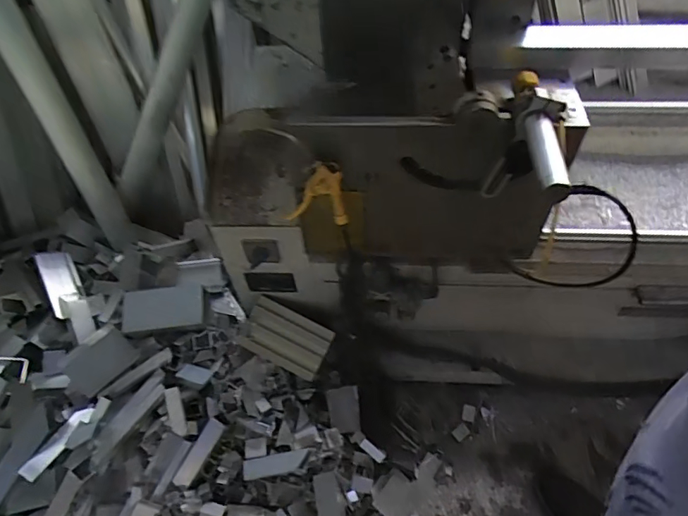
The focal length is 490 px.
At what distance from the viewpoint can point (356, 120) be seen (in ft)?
2.516

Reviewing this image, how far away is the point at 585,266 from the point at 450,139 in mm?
504

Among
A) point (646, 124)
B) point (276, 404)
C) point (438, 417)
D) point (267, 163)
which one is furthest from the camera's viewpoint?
point (646, 124)

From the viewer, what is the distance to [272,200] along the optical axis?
1003 millimetres

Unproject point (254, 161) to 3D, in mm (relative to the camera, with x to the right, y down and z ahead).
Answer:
(-196, -212, 1084)

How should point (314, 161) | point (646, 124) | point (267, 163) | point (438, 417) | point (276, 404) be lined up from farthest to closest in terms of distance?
point (646, 124) → point (438, 417) → point (276, 404) → point (267, 163) → point (314, 161)

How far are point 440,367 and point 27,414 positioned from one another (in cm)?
106.5

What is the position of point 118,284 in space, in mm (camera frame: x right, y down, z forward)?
(-697, 82, 1521)

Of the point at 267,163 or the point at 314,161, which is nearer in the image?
the point at 314,161

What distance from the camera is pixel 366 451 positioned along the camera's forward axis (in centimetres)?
120.5

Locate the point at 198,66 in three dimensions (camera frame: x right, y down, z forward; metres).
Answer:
(-0.462, -0.608, 1.565)

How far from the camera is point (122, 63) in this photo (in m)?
1.560

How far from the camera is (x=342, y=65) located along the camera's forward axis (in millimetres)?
970

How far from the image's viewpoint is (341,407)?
1.173 meters

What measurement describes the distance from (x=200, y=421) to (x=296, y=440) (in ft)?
0.777

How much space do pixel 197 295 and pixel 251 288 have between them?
16.6 cm

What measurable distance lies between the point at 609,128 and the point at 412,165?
0.890 meters

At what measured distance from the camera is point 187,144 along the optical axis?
1753mm

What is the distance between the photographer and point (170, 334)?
1.251 m

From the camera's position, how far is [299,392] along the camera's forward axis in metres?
1.220

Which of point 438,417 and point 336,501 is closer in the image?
point 336,501

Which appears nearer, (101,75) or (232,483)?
(232,483)

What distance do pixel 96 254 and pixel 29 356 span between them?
398mm
